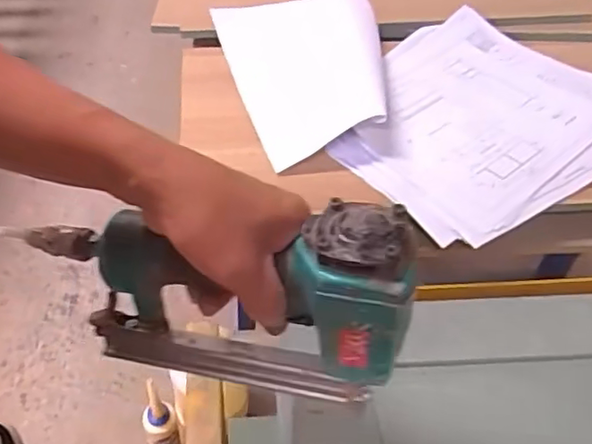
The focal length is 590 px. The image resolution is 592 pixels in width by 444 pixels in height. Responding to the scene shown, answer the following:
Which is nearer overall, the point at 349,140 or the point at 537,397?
the point at 537,397

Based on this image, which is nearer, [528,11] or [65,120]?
[65,120]

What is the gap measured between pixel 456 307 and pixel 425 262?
28.8cm

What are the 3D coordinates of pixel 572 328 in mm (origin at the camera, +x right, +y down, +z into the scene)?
(243, 94, 553)

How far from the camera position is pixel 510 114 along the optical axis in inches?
36.46

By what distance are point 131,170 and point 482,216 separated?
56.1cm

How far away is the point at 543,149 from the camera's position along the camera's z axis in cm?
87.1

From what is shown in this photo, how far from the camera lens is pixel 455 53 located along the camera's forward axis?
1036 millimetres

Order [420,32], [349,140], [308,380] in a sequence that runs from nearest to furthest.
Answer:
[308,380], [349,140], [420,32]

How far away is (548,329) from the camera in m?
0.551

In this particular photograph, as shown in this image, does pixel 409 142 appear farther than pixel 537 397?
Yes

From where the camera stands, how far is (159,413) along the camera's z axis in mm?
1072

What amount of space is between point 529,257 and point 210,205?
2.101 feet

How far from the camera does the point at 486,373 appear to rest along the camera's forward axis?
0.522 meters

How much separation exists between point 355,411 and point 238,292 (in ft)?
0.654

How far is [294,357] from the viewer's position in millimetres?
416

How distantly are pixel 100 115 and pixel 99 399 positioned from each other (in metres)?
1.108

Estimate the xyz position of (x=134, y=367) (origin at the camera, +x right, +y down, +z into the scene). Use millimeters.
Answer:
(-370, 332, 1339)

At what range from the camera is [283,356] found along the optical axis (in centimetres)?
41.7

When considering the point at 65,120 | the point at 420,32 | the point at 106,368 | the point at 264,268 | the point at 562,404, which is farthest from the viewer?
the point at 106,368

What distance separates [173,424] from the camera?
1.084 meters

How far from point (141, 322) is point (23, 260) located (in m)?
1.207

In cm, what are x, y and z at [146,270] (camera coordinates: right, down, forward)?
(-9.6, 3.1, 37.4)
